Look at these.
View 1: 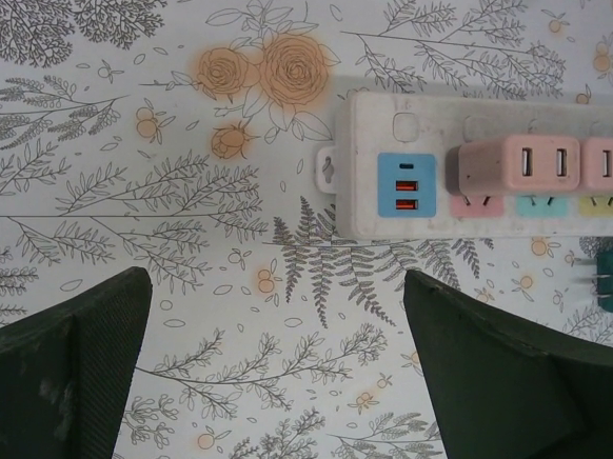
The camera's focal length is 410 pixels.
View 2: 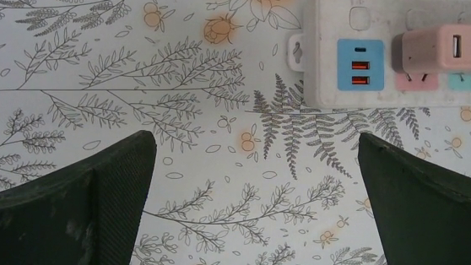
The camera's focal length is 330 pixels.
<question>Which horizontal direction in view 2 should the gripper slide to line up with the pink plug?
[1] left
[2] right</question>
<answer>2</answer>
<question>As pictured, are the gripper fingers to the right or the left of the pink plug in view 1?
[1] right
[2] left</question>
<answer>2</answer>
